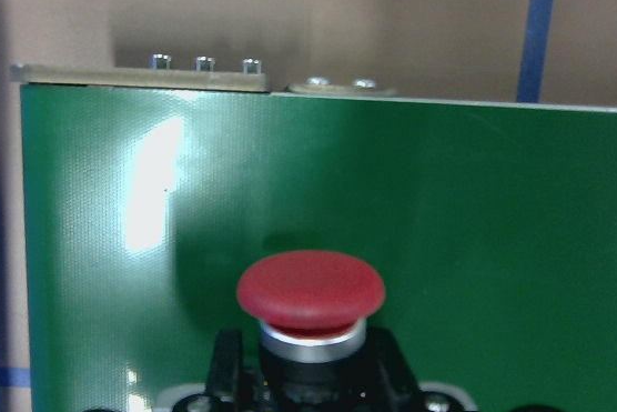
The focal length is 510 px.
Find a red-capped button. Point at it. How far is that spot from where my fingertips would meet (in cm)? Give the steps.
Where the fingertips would meet: at (311, 358), depth ≈ 16.0 cm
Red-capped button: at (311, 293), depth ≈ 13.7 cm
Ahead = object depth − fingertip depth = 13.7 − 16.0 = -2.3 cm
Right of the fingertips ≈ -0.2 cm
Down from the fingertips ≈ -2.6 cm
Straight-line distance = √(ahead² + right² + down²) = √((-2.3)² + (-0.2)² + (-2.6)²) = 3.5 cm
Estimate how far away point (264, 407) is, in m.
0.138
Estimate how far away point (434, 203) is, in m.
0.164
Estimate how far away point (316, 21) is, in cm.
22.1
